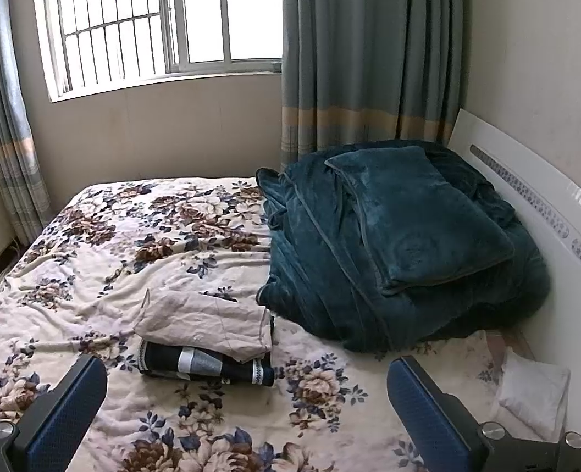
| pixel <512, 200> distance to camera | 1.03 m |
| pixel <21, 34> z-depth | 1.22 m |
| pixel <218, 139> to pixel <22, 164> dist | 1.23 m |
